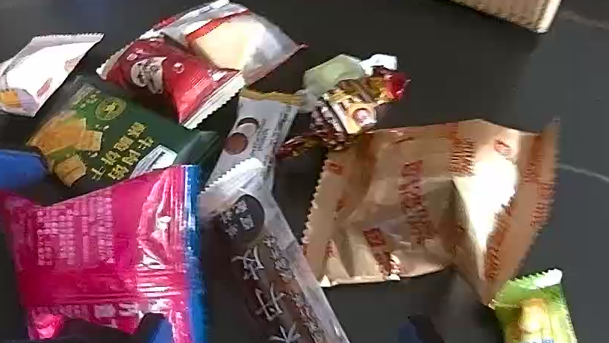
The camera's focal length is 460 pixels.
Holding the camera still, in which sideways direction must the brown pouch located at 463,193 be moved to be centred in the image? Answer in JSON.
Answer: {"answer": "left"}
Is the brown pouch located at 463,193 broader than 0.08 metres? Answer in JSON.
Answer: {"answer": false}
